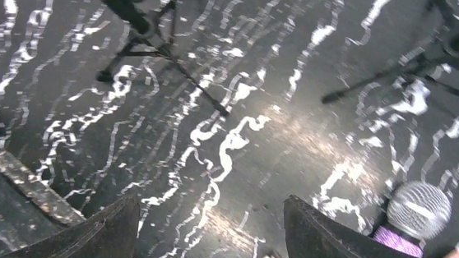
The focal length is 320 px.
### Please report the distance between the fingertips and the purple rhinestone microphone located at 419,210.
That's about 249 millimetres.

